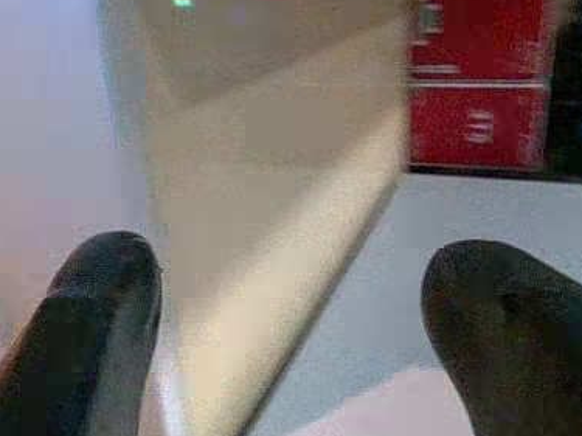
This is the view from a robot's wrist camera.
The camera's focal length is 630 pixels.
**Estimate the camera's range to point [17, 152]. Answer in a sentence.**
From where the picture was taken, point [17, 152] is about 26.2 centimeters away.

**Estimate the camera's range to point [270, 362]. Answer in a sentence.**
From where the picture was taken, point [270, 362] is about 41.2 centimeters away.

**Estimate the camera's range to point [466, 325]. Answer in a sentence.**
From where the picture was taken, point [466, 325] is about 9.0 centimeters away.

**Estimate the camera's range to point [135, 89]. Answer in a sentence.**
From where the picture was taken, point [135, 89] is about 24.8 centimeters away.

